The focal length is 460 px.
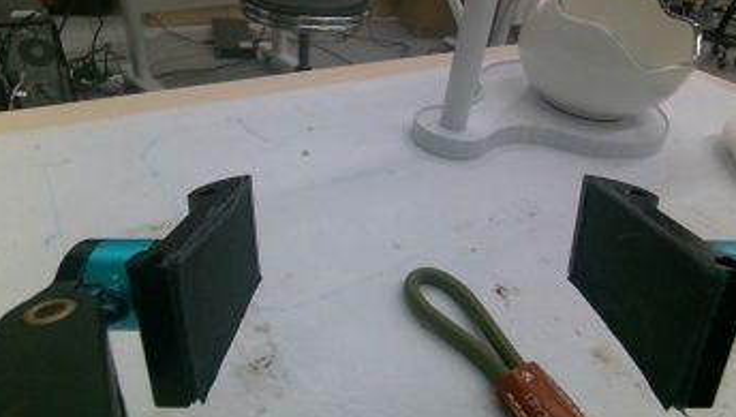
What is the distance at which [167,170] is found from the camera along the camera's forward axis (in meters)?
0.28

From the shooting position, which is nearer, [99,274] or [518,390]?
[99,274]

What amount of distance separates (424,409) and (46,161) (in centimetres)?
25.0

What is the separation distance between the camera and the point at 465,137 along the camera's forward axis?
1.062ft

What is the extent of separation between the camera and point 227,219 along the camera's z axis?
8.8 cm

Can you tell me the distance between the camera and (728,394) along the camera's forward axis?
0.20 m

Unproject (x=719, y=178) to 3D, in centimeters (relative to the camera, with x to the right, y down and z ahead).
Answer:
(27.4, -2.3, 35.4)

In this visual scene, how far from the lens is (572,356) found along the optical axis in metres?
0.20

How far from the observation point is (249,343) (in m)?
0.19

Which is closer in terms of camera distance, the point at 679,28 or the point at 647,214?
the point at 647,214

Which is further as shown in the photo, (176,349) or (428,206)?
(428,206)

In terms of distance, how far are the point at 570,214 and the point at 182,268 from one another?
0.27m

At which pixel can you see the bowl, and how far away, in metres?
(608, 41), 0.316 metres

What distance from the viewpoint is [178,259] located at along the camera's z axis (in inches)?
2.79

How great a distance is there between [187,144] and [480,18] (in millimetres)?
204

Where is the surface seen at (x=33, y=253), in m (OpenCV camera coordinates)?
(-0.153, 0.021, 0.213)

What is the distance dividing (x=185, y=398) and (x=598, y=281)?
0.08 meters

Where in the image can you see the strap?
(488,353)

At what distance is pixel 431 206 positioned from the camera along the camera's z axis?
277 millimetres
